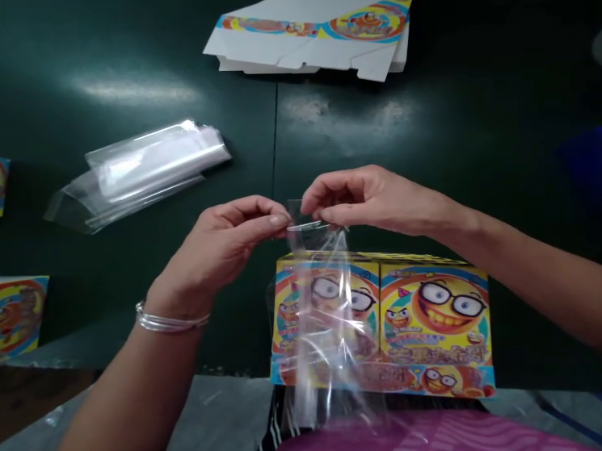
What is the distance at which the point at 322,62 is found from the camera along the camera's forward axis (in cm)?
40.4

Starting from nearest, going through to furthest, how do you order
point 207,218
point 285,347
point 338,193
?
point 207,218 → point 338,193 → point 285,347

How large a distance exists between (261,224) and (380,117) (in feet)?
1.223

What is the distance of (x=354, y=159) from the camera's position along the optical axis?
0.428m

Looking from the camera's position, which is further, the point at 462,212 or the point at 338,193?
the point at 338,193

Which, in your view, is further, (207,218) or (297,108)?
(297,108)

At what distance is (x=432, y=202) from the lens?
0.578ft

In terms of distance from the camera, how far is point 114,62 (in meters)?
0.474

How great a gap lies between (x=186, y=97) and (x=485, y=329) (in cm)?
64.0

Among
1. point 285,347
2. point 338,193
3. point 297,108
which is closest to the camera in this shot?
point 338,193

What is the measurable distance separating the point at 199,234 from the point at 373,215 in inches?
5.28

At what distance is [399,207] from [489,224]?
68 mm

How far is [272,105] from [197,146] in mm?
170

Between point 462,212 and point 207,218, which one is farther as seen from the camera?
point 207,218

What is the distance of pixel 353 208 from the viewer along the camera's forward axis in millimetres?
189

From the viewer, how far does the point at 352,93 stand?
429 millimetres

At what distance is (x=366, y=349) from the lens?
254 mm

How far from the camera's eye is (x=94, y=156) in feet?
1.465

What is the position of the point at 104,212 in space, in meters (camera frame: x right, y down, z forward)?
(-0.342, -0.031, 0.451)

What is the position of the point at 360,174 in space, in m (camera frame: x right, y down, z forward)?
(0.047, -0.053, 0.192)

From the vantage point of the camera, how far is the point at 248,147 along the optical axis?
1.439 ft

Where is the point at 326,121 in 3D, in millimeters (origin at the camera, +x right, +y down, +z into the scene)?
(45, -247, 424)

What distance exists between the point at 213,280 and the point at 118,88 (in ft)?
1.916
